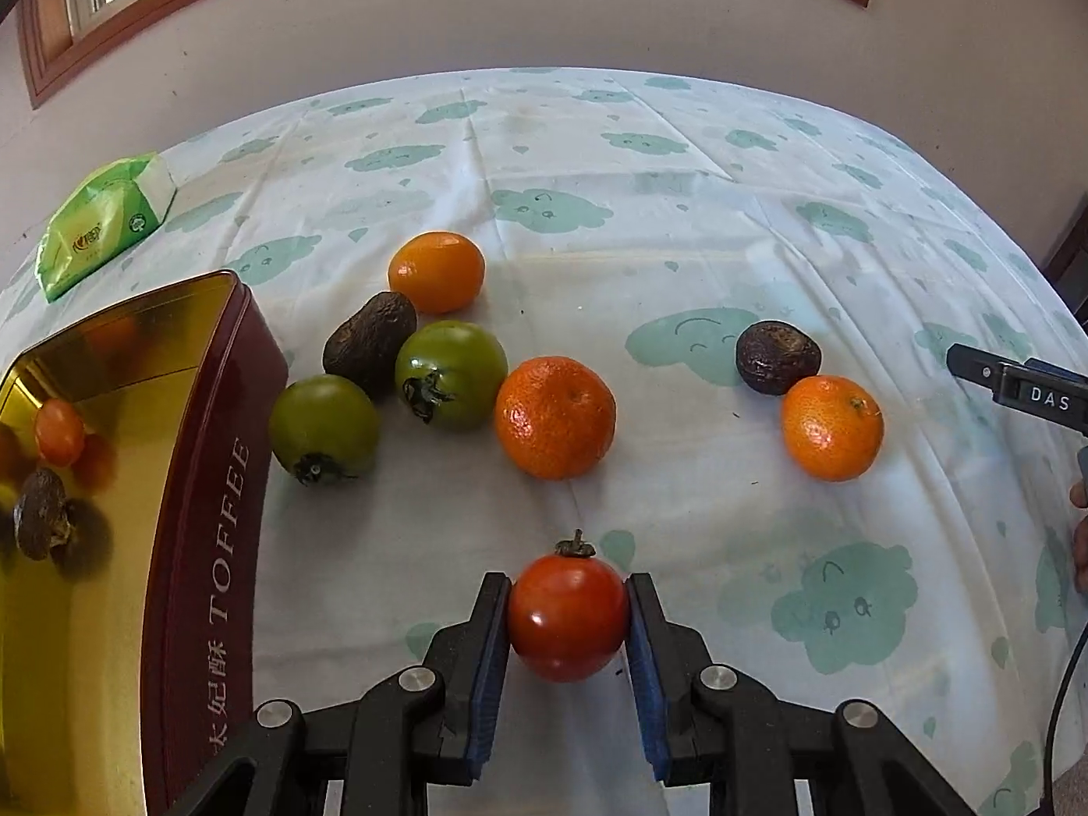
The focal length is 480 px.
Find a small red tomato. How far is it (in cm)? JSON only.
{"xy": [569, 605], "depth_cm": 9.9}
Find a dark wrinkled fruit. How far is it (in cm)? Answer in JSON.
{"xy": [777, 356], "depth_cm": 16.5}
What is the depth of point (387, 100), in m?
0.35
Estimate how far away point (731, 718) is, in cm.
6.6
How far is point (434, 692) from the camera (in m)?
0.07
